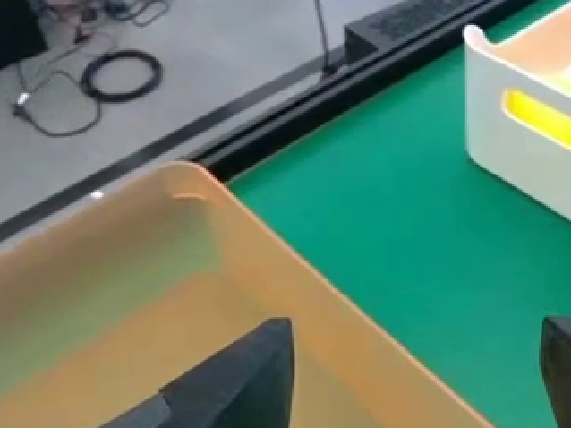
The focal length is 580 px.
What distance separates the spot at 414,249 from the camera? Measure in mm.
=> 321 mm
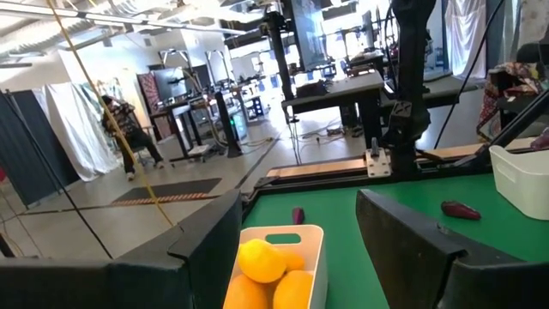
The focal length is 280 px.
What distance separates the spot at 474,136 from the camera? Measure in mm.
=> 2631 mm
